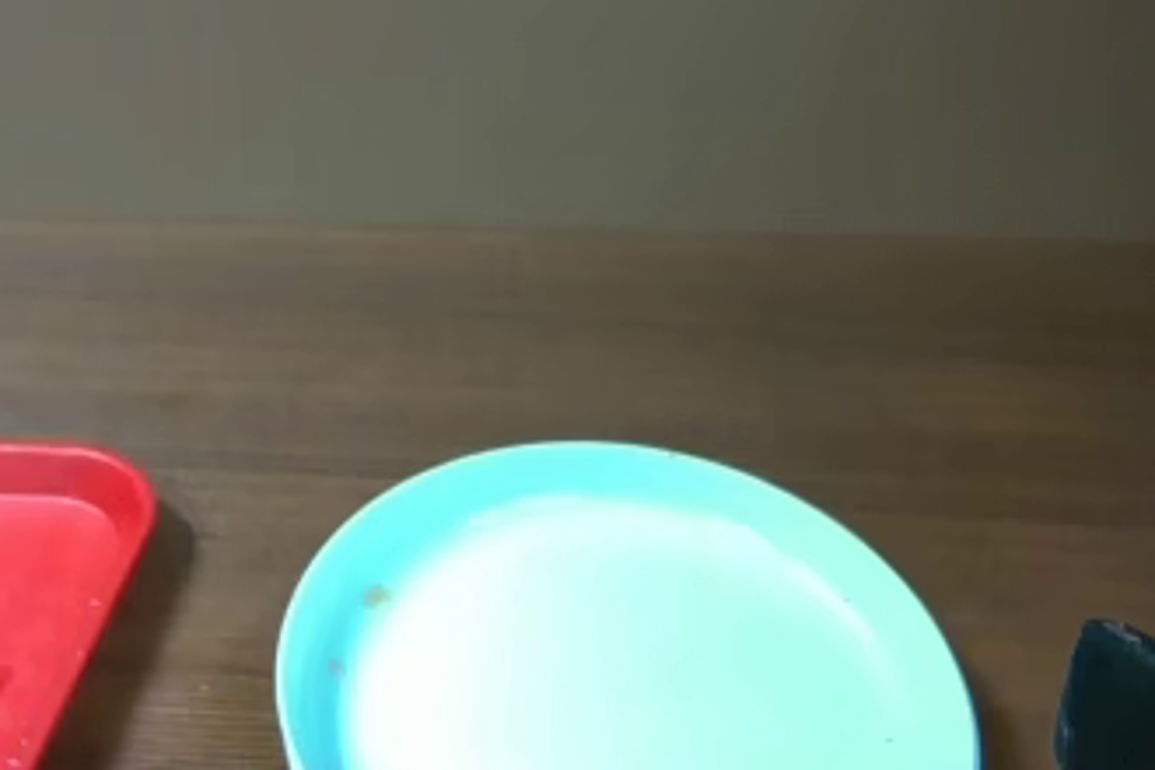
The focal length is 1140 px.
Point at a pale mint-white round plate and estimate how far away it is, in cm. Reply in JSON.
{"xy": [621, 691], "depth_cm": 32.4}
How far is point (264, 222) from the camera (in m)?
0.638
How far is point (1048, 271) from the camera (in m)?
0.591
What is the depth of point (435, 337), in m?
0.523
